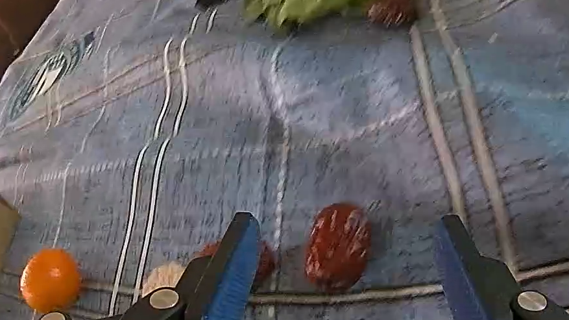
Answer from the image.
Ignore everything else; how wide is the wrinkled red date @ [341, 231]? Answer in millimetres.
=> Somewhere near 21 mm.
